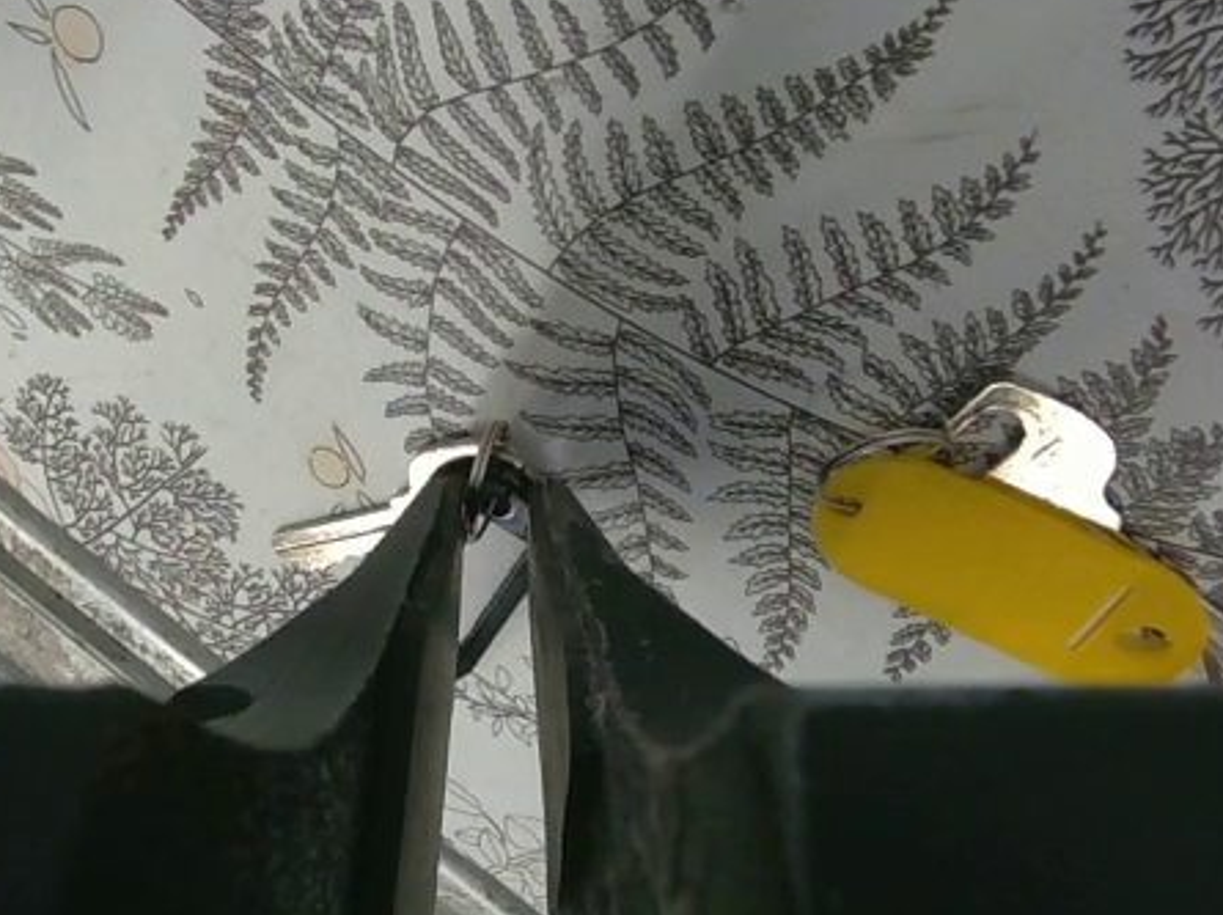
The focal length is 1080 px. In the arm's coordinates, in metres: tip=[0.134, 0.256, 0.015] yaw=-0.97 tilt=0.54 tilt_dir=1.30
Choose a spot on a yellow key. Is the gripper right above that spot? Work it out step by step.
Yellow key: at (1031, 575)
Going straight down, the gripper lands at: (514, 475)
Gap right in the picture ≈ 0.068 m
Gap up in the picture ≈ 0.002 m
Picture right, in the arm's axes = (cos(yaw), sin(yaw)) = (cos(-0.97), sin(-0.97)) = (0.565, -0.825)
Picture up, in the arm's axes = (-sin(yaw), cos(yaw)) = (0.825, 0.565)
Move = gap right × picture right + gap up × picture up = 0.068 × (0.565, -0.825) + 0.002 × (0.825, 0.565) = (0.040, -0.055) m
Target = tip + move = (0.134, 0.256) + (0.040, -0.055) = (0.174, 0.201) m
Distance to move = √(0.040² + (-0.055)²) = 0.068 m
Lined up (within 0.02 m)? 0.068 ≥ 0.02, so no
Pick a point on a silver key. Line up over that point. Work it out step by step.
Silver key: at (311, 545)
Going straight down, the gripper lands at: (514, 475)
Gap right in the picture ≈ -0.037 m
Gap up in the picture ≈ -0.023 m
Picture right, in the arm's axes = (cos(yaw), sin(yaw)) = (cos(-0.97), sin(-0.97)) = (0.565, -0.825)
Picture up, in the arm's axes = (-sin(yaw), cos(yaw)) = (0.825, 0.565)
Move = gap right × picture right + gap up × picture up = -0.037 × (0.565, -0.825) + (-0.023) × (0.825, 0.565) = (-0.040, 0.018) m
Target = tip + move = (0.134, 0.256) + (-0.040, 0.018) = (0.094, 0.274) m
Distance to move = √((-0.040)² + 0.018²) = 0.044 m
Lined up already (within 0.02 m)? 0.044 ≥ 0.02, so no
